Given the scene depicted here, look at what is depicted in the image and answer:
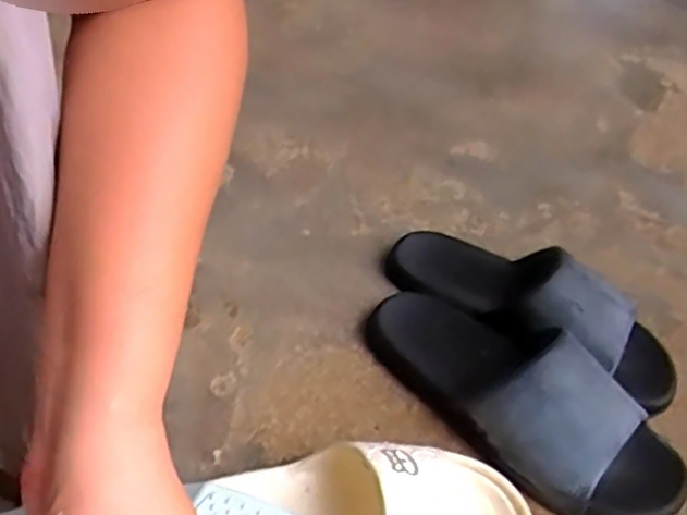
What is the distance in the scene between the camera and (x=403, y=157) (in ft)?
2.80

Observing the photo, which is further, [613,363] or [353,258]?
[353,258]

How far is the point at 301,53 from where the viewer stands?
1044 millimetres

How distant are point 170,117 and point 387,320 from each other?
0.35 meters

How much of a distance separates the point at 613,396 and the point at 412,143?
0.43 meters

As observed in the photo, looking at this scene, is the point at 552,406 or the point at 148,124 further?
the point at 552,406

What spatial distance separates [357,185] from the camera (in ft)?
2.61

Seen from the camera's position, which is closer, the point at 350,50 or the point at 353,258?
the point at 353,258

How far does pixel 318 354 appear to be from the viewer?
2.009 ft

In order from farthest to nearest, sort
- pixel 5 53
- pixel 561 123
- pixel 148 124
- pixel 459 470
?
1. pixel 561 123
2. pixel 459 470
3. pixel 148 124
4. pixel 5 53

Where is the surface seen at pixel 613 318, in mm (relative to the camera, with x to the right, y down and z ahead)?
(226, 50, 604)

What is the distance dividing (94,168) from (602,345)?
0.44 metres

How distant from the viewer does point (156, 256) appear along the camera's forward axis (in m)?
0.30

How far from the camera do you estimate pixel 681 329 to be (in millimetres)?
687

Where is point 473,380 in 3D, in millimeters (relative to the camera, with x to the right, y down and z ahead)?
(100, 94, 558)

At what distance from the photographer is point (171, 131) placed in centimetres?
31.5

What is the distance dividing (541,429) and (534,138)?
1.766 ft

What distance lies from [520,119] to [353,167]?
0.31 meters

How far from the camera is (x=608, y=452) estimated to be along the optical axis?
20.15 inches

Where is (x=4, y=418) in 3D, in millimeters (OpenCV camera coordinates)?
(-198, 94, 414)

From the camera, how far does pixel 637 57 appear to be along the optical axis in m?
1.14

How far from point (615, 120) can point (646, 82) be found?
5.95 inches

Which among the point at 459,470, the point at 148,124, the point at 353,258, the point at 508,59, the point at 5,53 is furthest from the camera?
the point at 508,59
